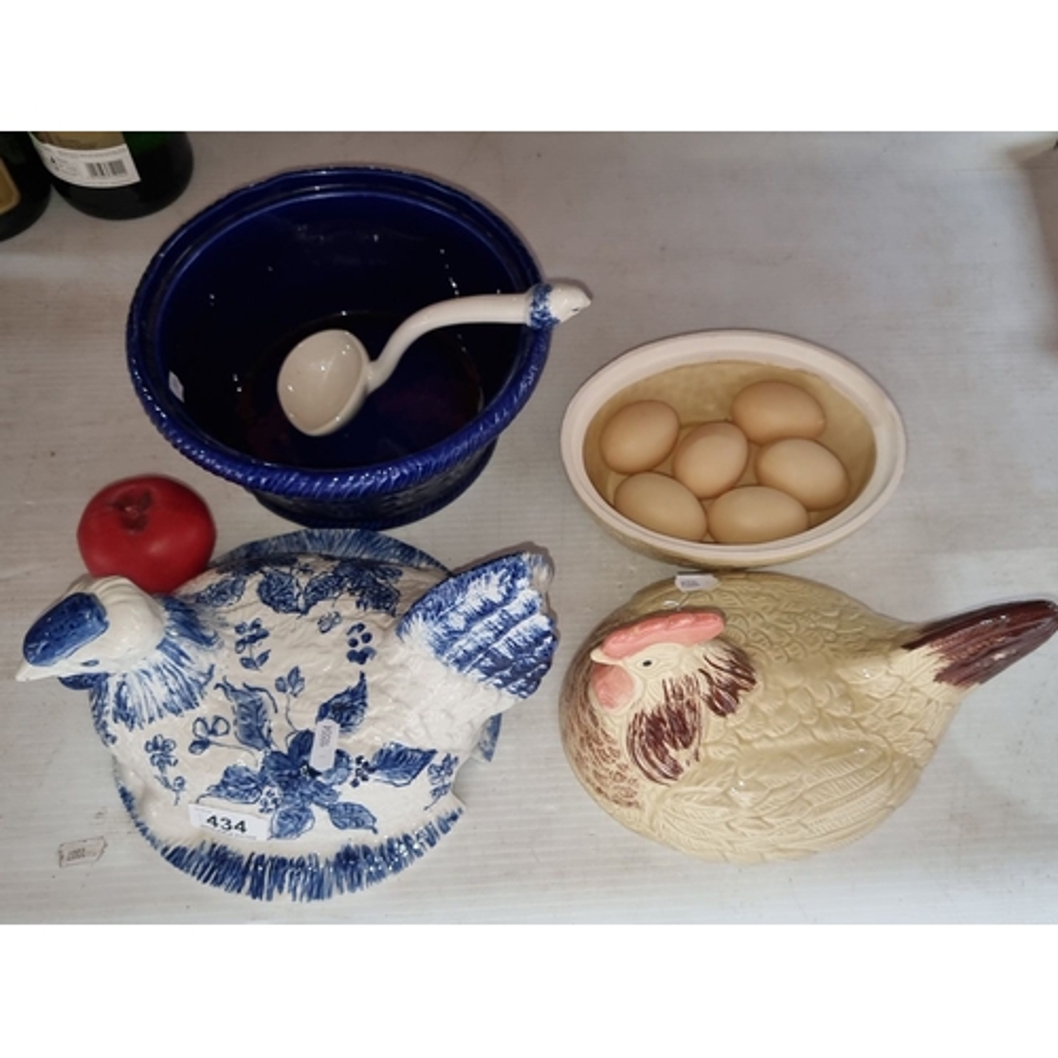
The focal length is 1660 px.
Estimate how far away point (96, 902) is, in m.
0.920
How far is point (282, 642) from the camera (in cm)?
85.2
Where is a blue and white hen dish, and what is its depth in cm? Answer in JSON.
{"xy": [299, 701], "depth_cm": 84.3}
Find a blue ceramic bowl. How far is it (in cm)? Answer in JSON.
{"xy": [348, 286], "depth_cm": 103.9}
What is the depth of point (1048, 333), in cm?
110.8
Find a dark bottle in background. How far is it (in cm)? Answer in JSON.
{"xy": [117, 170], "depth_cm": 108.1}
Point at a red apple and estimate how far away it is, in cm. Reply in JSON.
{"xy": [147, 532], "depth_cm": 96.3}
